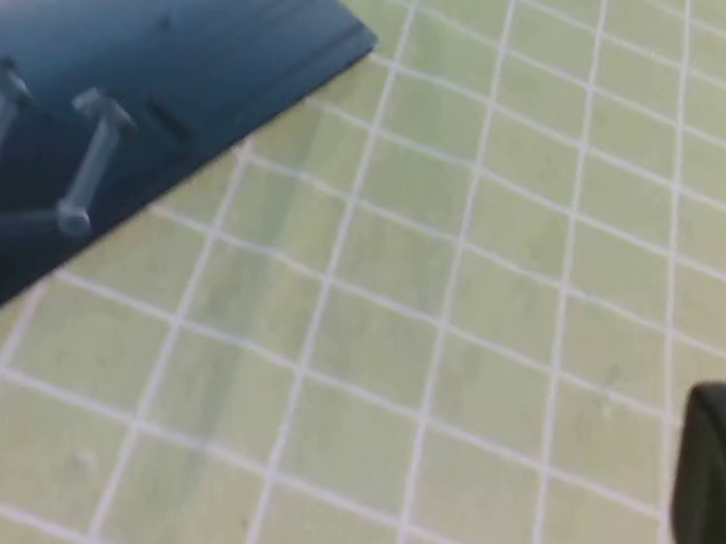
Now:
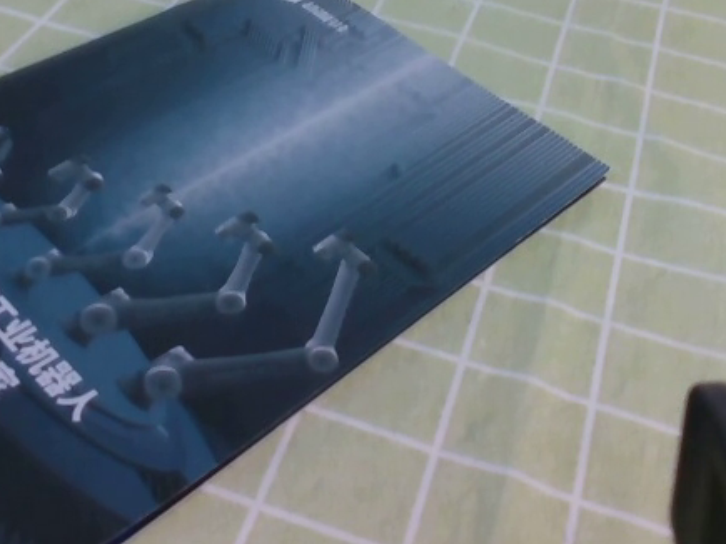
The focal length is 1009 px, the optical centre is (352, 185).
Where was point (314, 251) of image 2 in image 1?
[74, 105]
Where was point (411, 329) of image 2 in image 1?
[166, 196]
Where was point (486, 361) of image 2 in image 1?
[236, 233]
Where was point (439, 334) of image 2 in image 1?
[194, 203]
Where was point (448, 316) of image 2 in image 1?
[205, 185]
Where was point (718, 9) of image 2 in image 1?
out of view
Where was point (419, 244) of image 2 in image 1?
[185, 107]
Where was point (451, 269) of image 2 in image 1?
[213, 136]
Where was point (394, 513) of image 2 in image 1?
[131, 378]
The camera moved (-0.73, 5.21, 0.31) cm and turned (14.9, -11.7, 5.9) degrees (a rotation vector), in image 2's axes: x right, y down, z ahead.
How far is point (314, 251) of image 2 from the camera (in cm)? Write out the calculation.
Match in image 1: (74, 105)
Lens distortion: small
Without the rotation = (74, 105) rotated by (-14.9, 11.7, -5.9) degrees = (292, 386)
Parallax in y = 386 − 251 = 135 px
Pixels from centre = 386 − 185 = 201 px
Depth = (focal length × move down − pixels from centre × move ahead) ÷ parallax = (1009 × 5.21 − 201 × 0.31) ÷ 135 = (5256.89 − 62.31) ÷ 135 = 5194.58 ÷ 135 = 38.5 cm
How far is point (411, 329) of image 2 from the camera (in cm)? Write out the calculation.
Match in image 1: (166, 196)
Lens distortion: small
Without the rotation = (166, 196) rotated by (-14.9, 11.7, -5.9) degrees = (388, 472)
Parallax in y = 472 − 329 = 143 px
Pixels from centre = 472 − 185 = 287 px
Depth = (focal length × move down − pixels from centre × move ahead) ÷ parallax = (1009 × 5.21 − 287 × 0.31) ÷ 143 = (5256.89 − 88.97) ÷ 143 = 5167.92 ÷ 143 = 36.1 cm
